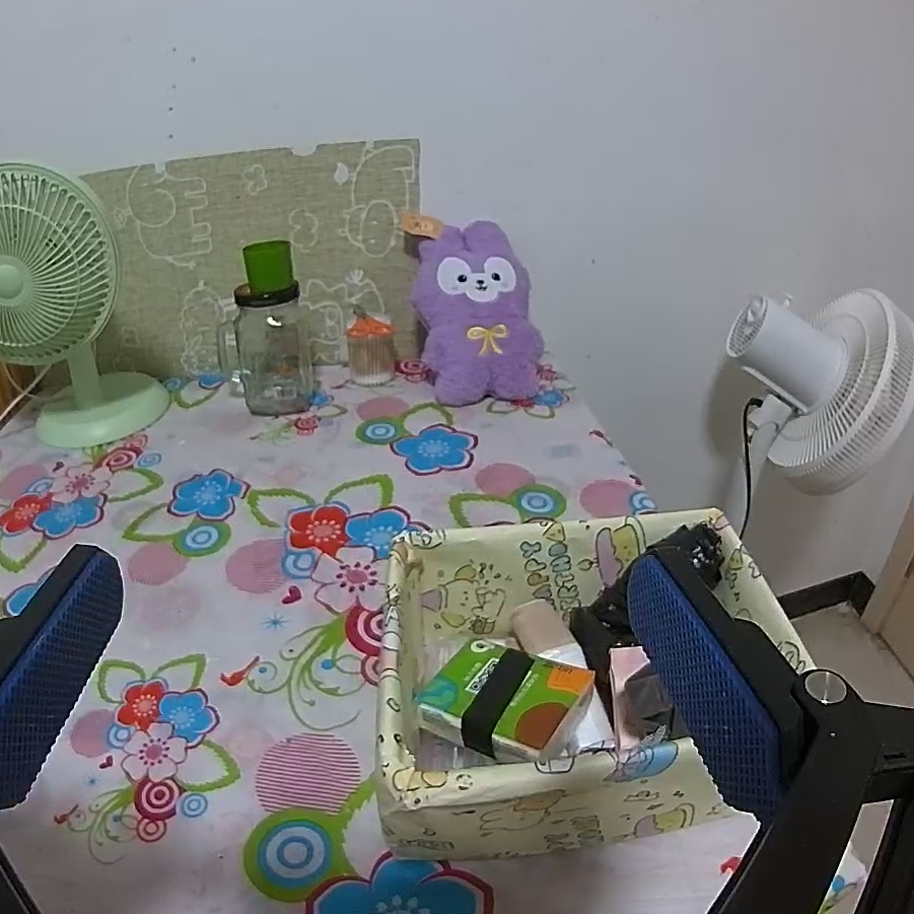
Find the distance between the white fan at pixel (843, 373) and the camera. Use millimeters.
638 mm
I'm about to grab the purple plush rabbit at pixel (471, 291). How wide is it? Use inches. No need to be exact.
5 in
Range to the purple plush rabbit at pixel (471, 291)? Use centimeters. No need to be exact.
70 cm
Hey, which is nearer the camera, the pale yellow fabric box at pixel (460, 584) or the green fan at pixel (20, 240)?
the pale yellow fabric box
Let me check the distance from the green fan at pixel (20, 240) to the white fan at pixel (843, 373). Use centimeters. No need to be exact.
96 cm
